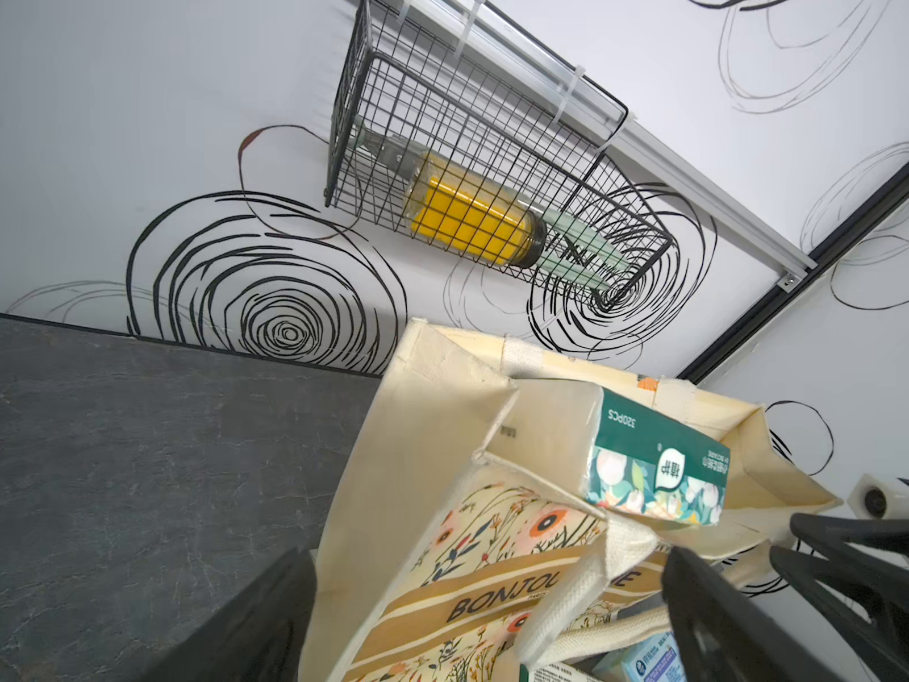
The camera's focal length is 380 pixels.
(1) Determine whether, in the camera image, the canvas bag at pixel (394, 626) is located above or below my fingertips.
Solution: The canvas bag at pixel (394, 626) appears below the fingertips in the camera image.
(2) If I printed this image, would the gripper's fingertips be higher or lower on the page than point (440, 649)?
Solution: In the image, the gripper's fingertips appear higher than point (440, 649).
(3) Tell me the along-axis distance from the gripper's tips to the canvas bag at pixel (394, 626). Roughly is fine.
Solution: 8 centimeters from the fingertips.
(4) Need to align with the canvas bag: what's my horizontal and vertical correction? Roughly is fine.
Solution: Jog 6 centimeters to the left and 17 centimeters down.
